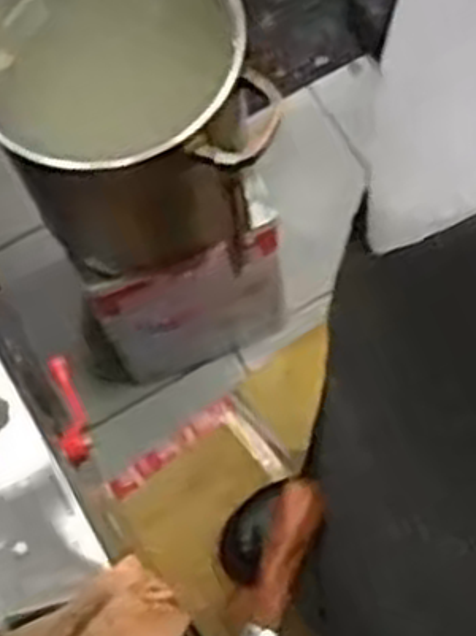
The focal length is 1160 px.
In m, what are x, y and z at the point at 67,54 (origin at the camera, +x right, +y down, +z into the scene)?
(-0.165, -0.257, 1.177)

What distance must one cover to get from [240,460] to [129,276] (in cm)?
38.5

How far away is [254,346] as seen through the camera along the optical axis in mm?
1607

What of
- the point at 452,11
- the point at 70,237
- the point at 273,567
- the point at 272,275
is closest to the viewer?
the point at 452,11

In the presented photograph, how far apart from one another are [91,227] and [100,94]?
0.515 feet

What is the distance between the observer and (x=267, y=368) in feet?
5.207

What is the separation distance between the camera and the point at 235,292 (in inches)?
57.16

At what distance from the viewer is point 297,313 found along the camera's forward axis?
162.4cm

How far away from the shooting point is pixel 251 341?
161.5 cm

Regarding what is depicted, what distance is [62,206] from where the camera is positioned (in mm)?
1290

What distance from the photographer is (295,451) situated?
1542 mm

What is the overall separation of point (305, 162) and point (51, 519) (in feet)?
3.440

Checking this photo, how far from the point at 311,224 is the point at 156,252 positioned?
47.1cm

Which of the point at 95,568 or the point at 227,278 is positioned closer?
the point at 95,568

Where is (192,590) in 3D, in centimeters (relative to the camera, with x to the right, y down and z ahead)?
(-5.8, 35.5, 150.2)

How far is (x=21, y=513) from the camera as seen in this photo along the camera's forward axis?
75.6 centimetres

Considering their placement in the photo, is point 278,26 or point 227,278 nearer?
point 227,278

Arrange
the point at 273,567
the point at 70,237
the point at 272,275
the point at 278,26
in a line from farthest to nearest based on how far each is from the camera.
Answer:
the point at 278,26, the point at 272,275, the point at 70,237, the point at 273,567

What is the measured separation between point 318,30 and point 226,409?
2.073 ft

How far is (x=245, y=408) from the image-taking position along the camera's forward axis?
5.175 feet

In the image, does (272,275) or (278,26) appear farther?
(278,26)

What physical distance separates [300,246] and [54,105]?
592mm

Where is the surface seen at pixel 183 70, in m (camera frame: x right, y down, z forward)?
(-0.054, -0.252, 1.214)
